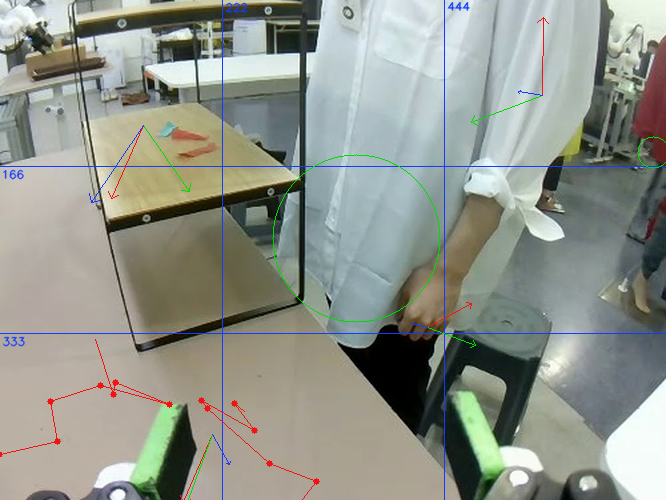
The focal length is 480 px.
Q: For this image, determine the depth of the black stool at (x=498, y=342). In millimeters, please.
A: 1225 mm or so.
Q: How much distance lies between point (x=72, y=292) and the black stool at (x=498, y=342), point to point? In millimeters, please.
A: Somewhere around 1047 mm.
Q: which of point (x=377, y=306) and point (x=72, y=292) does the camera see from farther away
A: Looks like point (x=377, y=306).
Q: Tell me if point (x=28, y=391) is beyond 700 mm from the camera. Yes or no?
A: no
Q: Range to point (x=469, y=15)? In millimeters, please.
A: 519 mm from the camera.
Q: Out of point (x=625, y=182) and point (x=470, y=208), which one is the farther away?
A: point (x=625, y=182)
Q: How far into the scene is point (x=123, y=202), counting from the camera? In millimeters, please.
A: Close to 442 mm.
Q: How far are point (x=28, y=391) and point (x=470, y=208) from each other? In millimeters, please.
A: Just about 582 mm.
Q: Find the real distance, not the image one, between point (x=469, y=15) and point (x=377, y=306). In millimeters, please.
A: 431 mm
